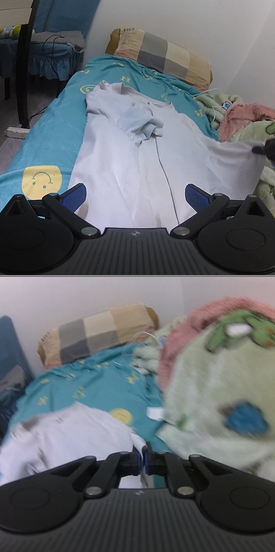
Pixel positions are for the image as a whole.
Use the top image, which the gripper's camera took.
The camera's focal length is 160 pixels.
What's the z-distance of the point at (4, 116) from the camera? Reply in plain English.
Answer: Its depth is about 29.1 in.
quick q: the blue-covered chair at (44, 58) farther from cam than the teal bedsheet at (50, 135)?
Answer: Yes.
What depth does the camera see the point at (258, 85) at? Reply in plain English.
Answer: About 36.7 in.
Is the pale lilac T-shirt at (134, 152) nearer to the camera than the point at (76, 229), or the other way round? Reply in plain English.
Answer: The point at (76, 229) is closer to the camera.
Could you tell me how far apart the teal bedsheet at (50, 135) and the point at (4, 116) really are? Reply in plain English.
Answer: About 32.3 in apart.
Estimate how far from the lens the checked pillow at (166, 54) is. Reply in plain English.
Answer: Around 36.0 in.
Which of the point at (115, 70) and the point at (172, 184) is the camera farther from? Reply in plain English.
Answer: I'd go with the point at (115, 70).
which one closer to camera, the power strip at (16, 132) or the point at (236, 87)? Reply in plain English.
Answer: Pretty sure it's the power strip at (16, 132).
